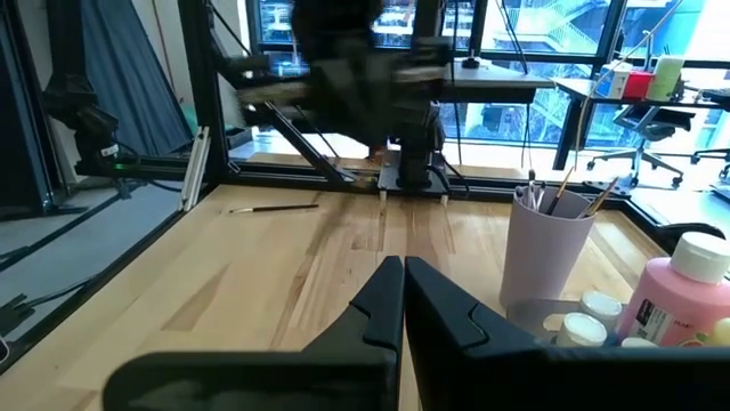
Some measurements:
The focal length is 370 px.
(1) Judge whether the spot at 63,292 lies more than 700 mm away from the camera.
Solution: No.
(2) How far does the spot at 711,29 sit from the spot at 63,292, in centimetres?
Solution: 434.8 cm.
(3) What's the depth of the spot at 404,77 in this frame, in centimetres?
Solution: 30.1 cm.
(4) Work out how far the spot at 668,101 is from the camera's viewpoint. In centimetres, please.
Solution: 195.9 cm.
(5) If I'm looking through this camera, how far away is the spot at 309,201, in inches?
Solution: 24.9 in.
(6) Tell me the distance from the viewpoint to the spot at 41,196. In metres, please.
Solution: 2.221 m.
